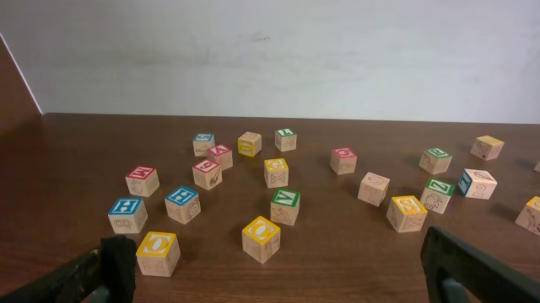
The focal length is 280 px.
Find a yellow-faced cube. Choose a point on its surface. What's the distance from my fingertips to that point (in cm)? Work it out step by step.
Where the fingertips would meet: pixel (267, 248), depth ≈ 9.5 cm
Yellow-faced cube: pixel (407, 211), depth ≈ 32.1 cm
Forward = object depth − fingertip depth = 32.1 − 9.5 = 22.6 cm
Right of the fingertips ≈ 16.3 cm
Down from the fingertips ≈ 3.7 cm
Total distance = √(forward² + right² + down²) = √(22.6² + 16.3² + 3.7²) = 28.1 cm
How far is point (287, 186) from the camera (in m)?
0.410
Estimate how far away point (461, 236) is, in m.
0.326
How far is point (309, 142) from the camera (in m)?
0.531
